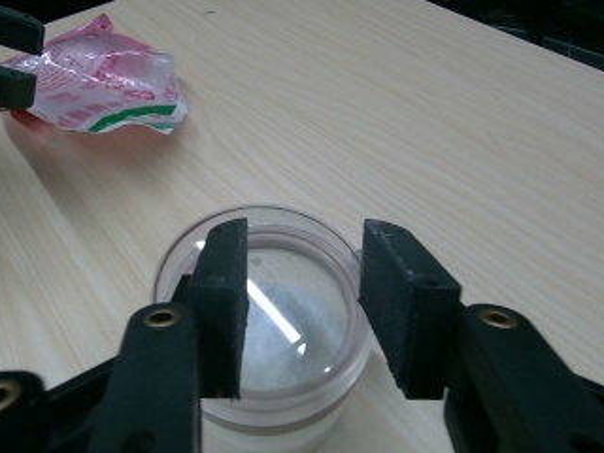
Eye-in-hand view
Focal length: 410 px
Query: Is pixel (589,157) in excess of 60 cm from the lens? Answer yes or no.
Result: No
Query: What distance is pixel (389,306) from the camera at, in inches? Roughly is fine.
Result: About 3 in.
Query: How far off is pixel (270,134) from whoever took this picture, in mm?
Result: That's 350 mm.
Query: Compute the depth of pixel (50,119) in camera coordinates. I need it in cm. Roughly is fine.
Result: Estimated at 28 cm.
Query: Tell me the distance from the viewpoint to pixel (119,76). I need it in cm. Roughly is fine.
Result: 33 cm from the camera.
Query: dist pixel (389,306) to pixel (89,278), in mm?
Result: Straight line: 231 mm.
